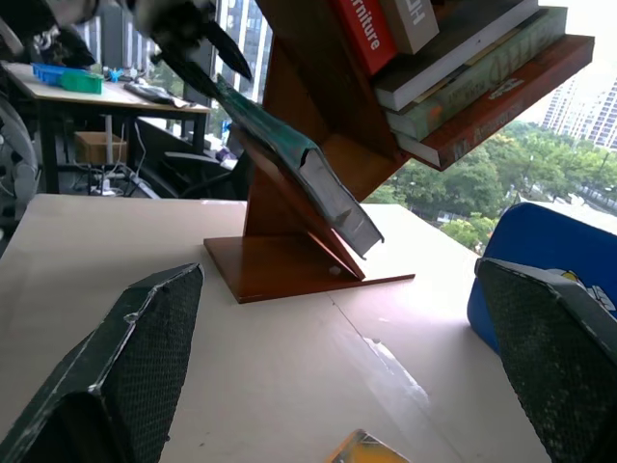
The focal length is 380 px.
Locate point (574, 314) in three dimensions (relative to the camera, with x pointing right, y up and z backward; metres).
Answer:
(0.048, -0.015, -0.067)

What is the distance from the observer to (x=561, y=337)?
0.069 meters

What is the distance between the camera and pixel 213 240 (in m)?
0.551

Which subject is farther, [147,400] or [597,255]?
[597,255]

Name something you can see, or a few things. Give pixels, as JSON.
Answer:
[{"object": "book", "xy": [308, 168]}]

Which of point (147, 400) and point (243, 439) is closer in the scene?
point (147, 400)

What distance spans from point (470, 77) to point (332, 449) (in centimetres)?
37.6

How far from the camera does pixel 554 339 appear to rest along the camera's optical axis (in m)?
0.071

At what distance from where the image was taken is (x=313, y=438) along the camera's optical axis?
0.949 ft

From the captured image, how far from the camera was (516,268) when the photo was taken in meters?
0.087

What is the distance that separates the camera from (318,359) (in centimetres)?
37.8

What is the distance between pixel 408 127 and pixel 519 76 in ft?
0.414

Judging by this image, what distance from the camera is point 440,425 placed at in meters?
0.325

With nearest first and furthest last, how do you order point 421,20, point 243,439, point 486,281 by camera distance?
point 486,281, point 243,439, point 421,20

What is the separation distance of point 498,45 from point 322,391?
1.281ft

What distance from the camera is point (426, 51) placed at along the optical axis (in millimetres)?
403

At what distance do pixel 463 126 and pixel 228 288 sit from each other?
1.050 ft

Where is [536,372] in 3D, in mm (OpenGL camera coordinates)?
(47, -29, -76)
